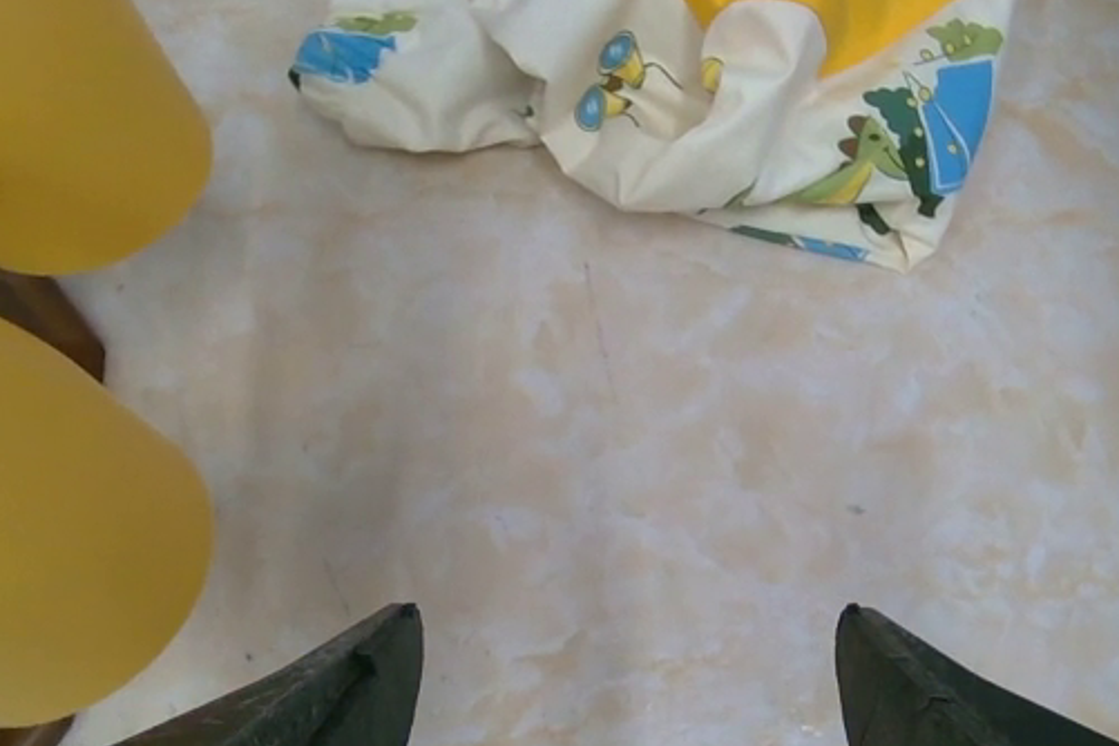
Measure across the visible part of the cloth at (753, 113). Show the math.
Physical span ~ 27.6 cm
Opposite edges: (324, 113), (988, 113)
Apparent span = 988 - 324 = 664 px
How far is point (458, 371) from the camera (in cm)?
35.5
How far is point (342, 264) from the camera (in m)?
0.365
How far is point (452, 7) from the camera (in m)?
0.371
